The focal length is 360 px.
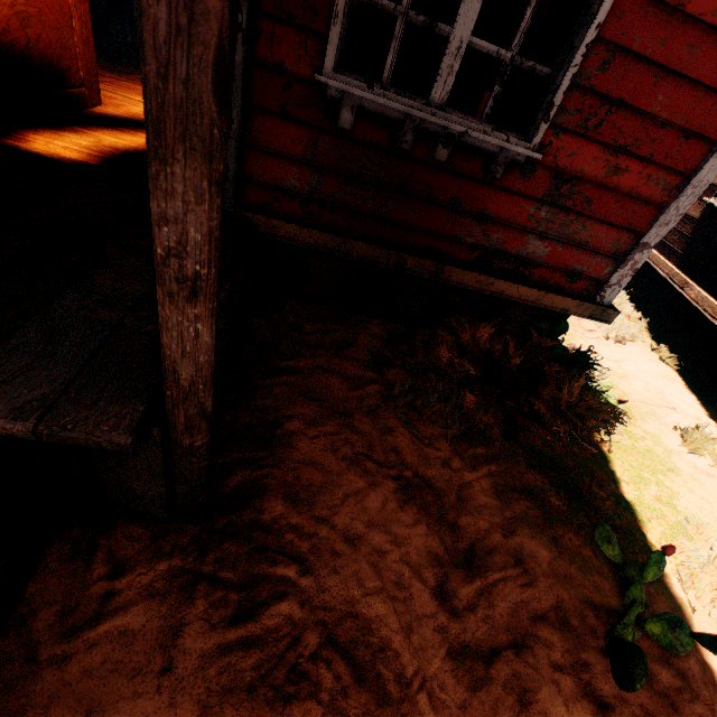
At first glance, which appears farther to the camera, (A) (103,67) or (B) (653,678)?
(A) (103,67)

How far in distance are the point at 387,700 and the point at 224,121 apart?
185cm

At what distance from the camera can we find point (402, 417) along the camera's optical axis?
2.29 metres

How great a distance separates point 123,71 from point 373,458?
670 cm

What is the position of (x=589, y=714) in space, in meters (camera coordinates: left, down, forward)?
(-0.92, 1.41, 1.42)

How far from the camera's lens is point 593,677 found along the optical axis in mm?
1536

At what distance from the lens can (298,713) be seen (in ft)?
4.07

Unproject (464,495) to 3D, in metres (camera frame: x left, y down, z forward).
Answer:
(-0.60, 0.78, 2.04)

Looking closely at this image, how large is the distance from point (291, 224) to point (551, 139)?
181cm

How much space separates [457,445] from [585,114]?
224cm

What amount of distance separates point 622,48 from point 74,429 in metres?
3.23

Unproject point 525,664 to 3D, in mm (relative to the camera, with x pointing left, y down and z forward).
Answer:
(-703, 1286, 1505)

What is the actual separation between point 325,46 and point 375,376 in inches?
78.7

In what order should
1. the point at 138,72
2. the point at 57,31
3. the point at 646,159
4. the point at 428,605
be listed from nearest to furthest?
the point at 428,605, the point at 646,159, the point at 57,31, the point at 138,72

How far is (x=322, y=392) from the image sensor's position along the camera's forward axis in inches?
93.2

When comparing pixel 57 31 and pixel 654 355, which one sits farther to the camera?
pixel 654 355

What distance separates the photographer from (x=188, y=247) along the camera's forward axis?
2.67 ft

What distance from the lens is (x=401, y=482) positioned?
78.6 inches

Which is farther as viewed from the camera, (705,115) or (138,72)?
(138,72)

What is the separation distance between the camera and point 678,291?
500 centimetres

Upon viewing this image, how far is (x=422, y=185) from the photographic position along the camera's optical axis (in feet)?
8.15

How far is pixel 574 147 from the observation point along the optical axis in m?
2.38

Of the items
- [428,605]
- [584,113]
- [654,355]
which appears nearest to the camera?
[428,605]
